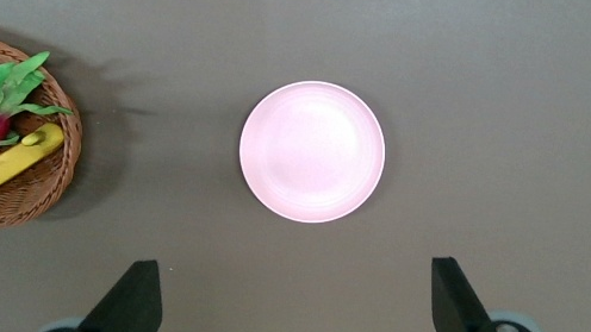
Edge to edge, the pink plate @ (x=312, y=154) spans 20 centimetres.
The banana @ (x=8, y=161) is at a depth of 60 centimetres.
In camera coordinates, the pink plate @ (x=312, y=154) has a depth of 64 centimetres.
